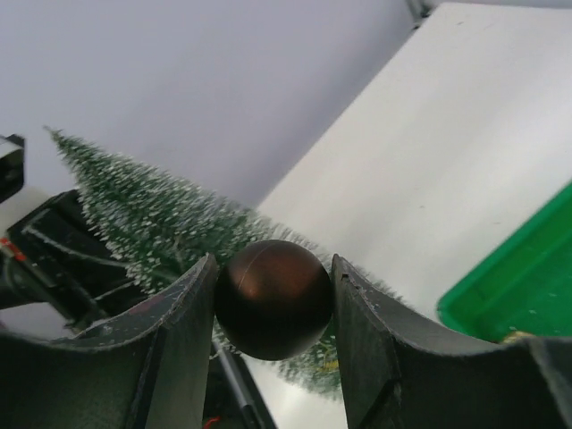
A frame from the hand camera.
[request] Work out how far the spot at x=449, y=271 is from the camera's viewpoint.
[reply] 426 millimeters
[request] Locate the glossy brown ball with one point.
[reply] x=273, y=299
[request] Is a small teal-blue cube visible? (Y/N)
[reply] N
